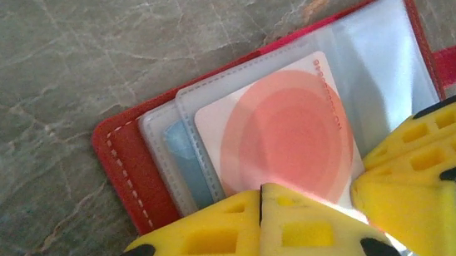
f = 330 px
Operator: gripper to the blue card located at x=179, y=147: go left or go right? Reply in plain English.
Robot: Should be left.
Operator: Tell me how far into the scene the blue card located at x=179, y=147 sits, measured from the camera. Reply in plain English.
Robot: The camera is 8.9 cm from the blue card located at x=179, y=147.
Operator: How far vertically does the blue card located at x=179, y=147 sit from the gripper's forward line, in the gripper's own frame? Reply in plain English.
Robot: The blue card located at x=179, y=147 is 1.7 cm up.
